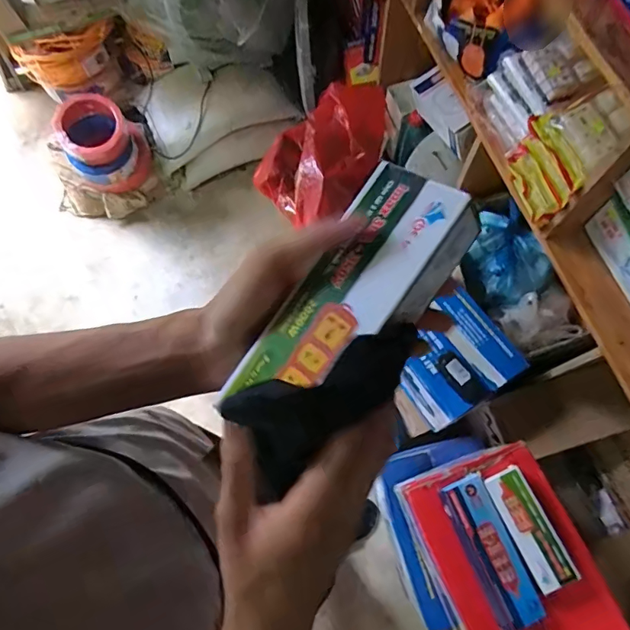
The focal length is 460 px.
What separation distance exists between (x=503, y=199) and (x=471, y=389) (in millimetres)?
516

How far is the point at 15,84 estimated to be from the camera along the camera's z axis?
2.019 metres

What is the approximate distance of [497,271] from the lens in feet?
3.648

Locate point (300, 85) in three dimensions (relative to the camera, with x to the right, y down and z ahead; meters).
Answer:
(-0.051, -0.790, 1.589)

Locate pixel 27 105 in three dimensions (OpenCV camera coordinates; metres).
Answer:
(-1.292, -0.942, 2.080)

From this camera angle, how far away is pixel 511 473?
77.9 cm

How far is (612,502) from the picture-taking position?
102.2cm

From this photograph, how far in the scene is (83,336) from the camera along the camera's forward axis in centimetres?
31.8

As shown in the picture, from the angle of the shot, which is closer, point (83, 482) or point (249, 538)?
point (249, 538)

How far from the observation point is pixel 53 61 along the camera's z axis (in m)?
1.668

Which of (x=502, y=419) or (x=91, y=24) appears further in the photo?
(x=91, y=24)

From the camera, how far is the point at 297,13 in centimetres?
139.3

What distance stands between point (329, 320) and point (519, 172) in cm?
74.3

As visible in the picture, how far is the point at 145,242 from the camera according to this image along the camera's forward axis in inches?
69.09

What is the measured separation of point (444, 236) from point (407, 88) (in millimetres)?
1276

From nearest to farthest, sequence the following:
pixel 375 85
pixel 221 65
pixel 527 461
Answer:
pixel 527 461, pixel 375 85, pixel 221 65

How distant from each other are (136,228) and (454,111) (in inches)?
46.28

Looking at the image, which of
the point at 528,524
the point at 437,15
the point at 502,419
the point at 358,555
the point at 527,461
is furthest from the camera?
the point at 358,555

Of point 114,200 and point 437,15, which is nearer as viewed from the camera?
point 437,15

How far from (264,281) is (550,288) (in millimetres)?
1044

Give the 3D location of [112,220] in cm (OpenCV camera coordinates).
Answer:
(-74.5, -35.0, 170.2)

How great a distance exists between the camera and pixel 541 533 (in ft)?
2.435

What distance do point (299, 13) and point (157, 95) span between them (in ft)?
2.069
